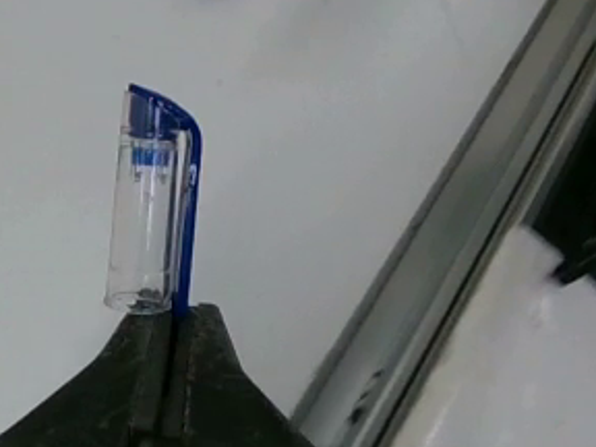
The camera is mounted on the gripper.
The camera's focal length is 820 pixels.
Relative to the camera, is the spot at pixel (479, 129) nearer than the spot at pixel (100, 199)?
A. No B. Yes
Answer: A
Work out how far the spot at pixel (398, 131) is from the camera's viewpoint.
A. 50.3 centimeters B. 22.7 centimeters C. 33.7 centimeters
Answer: A
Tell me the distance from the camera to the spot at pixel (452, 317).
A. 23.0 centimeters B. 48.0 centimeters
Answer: B
